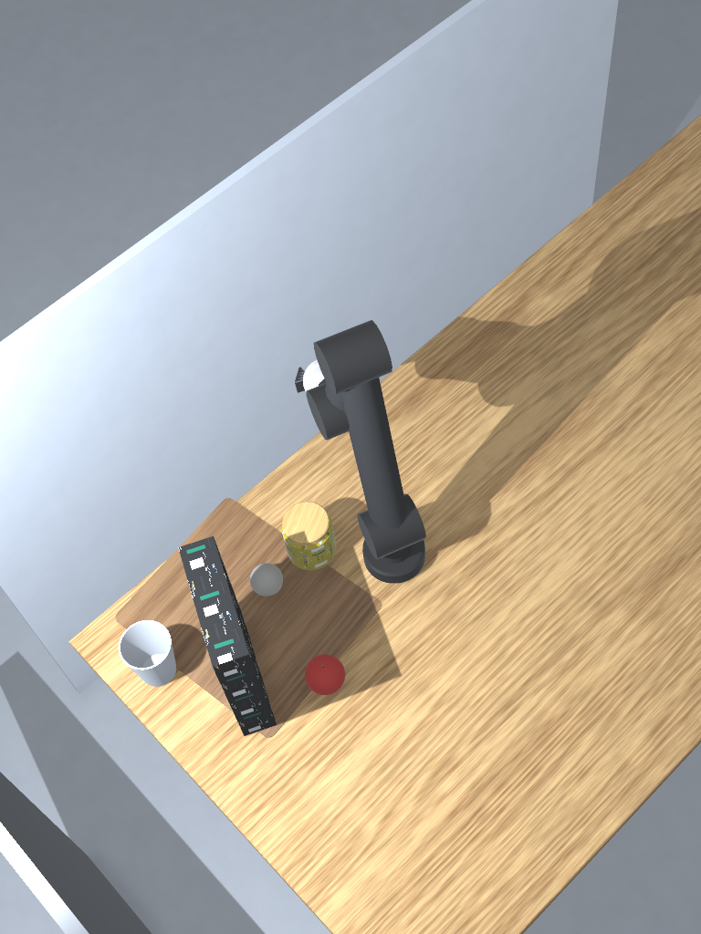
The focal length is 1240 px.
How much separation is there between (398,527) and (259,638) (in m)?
0.309

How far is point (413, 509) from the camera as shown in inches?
80.28

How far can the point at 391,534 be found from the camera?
2.031 m

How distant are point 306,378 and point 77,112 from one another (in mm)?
2395

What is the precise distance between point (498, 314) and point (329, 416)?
680 mm

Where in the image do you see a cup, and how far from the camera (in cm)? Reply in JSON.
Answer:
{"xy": [149, 651], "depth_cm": 208.6}

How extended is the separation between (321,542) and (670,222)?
101.9cm

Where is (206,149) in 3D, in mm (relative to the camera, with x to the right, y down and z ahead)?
(-452, -1000, 3910)

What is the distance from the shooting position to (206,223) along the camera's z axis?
2.246m

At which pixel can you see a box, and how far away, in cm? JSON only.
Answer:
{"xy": [226, 636], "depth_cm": 178.3}

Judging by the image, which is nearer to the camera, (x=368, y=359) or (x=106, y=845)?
(x=368, y=359)

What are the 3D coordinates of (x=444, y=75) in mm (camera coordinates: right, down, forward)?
(187, -784, 2488)

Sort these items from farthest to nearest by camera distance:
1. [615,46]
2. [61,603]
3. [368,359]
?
[615,46] > [61,603] > [368,359]

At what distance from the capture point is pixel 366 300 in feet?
9.238

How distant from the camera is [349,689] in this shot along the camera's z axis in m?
2.047

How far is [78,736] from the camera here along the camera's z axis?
9.645ft

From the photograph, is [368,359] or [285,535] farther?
[285,535]

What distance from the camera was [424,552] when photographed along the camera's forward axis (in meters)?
2.135

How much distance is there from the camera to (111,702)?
2.977 meters
